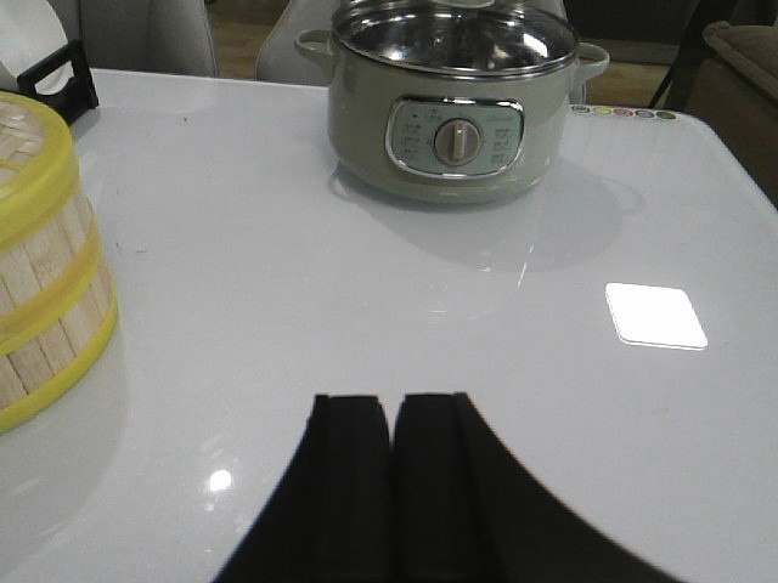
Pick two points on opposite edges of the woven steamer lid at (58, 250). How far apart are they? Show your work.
Actual span ≈ 18.2 cm
Opposite edges: (58, 115), (58, 396)
Span in the image = 396 − 115 = 281 px
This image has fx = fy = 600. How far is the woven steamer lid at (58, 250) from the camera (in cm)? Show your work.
Depth = focal length × actual span ÷ span in the image = 600 × 18.2 ÷ 281 = 38.9 cm
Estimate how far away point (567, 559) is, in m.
0.068
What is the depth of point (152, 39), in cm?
88.8
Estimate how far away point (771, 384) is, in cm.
43.8
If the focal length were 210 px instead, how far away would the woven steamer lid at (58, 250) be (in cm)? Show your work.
Depth = focal length × actual span ÷ span in the image = 210 × 18.2 ÷ 281 = 13.6 cm
